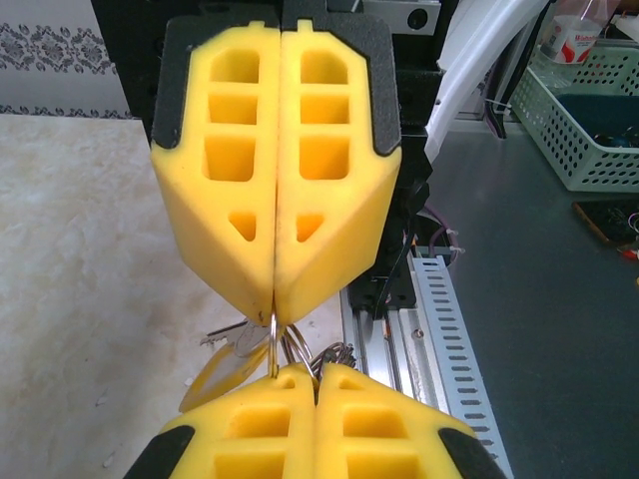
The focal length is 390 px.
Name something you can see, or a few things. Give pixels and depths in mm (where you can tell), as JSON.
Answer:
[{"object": "bare silver key", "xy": [232, 339]}, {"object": "thin metal ring", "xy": [272, 337]}, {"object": "green basket", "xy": [589, 110], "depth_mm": 635}, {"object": "yellow-headed key", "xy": [222, 377]}]

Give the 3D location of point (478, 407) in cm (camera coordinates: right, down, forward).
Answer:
(15.1, 15.0, 35.4)

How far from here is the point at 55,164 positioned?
0.536m

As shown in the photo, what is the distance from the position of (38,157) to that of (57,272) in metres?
0.225

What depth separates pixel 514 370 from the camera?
38.0 cm

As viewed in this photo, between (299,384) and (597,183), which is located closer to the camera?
(299,384)

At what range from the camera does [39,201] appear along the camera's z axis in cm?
48.7

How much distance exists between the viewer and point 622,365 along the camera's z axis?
390 mm

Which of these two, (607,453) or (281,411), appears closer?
(281,411)

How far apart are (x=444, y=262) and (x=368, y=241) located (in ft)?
1.338

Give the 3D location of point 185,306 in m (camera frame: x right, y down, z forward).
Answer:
(-0.131, 0.066, 0.403)

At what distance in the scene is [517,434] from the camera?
0.341 meters

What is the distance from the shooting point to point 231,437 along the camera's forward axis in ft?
0.215

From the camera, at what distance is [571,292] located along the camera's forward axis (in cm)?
44.8

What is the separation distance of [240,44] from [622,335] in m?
0.498

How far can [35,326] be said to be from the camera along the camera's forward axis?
0.376 m

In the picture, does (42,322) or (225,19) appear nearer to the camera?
(225,19)

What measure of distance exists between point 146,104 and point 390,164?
87mm
